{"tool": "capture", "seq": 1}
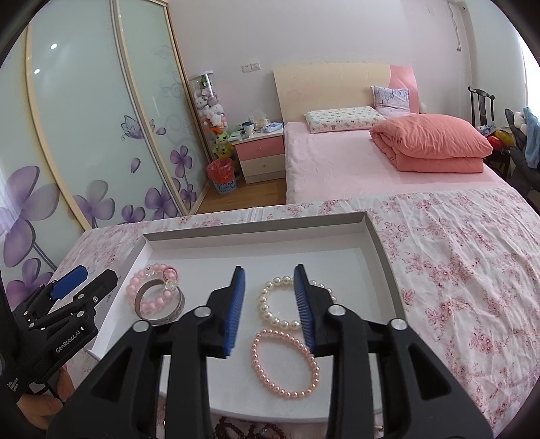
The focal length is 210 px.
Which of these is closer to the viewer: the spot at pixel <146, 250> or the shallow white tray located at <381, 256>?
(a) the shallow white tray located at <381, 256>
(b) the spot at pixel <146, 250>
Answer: a
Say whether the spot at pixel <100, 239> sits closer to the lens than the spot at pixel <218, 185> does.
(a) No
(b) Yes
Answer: b
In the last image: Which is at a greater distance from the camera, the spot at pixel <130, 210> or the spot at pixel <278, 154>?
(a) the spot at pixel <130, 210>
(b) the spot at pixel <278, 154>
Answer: b
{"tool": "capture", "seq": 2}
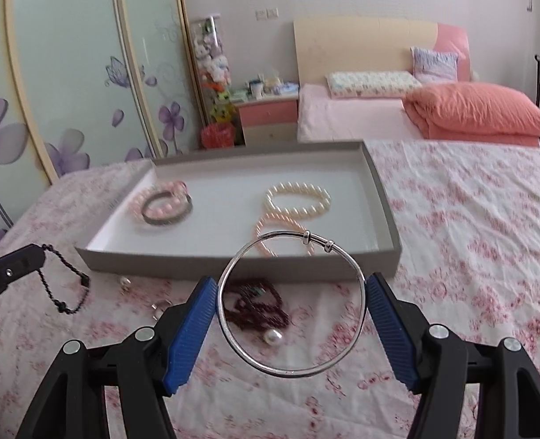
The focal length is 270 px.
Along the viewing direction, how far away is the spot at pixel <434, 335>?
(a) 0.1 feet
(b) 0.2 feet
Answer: b
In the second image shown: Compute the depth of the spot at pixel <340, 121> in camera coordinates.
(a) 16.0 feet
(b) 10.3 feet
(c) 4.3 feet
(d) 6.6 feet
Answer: c
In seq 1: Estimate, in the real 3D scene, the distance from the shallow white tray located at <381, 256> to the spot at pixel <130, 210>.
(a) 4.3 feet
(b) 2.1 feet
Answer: a
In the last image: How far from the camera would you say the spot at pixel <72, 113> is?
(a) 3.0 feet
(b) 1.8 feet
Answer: a
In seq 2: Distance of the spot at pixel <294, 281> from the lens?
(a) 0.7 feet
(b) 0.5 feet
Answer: a
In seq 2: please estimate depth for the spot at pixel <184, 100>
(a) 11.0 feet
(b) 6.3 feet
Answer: b
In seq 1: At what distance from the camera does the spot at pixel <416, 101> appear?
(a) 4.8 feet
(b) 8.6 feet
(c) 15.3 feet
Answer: a
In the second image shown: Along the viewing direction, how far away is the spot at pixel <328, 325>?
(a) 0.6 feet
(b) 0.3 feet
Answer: a
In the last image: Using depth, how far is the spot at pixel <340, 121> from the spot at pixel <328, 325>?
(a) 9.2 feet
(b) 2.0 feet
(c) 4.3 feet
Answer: c
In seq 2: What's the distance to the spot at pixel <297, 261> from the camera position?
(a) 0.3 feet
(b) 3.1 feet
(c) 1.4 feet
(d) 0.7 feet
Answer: d
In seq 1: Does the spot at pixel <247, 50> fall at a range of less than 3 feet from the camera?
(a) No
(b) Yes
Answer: a
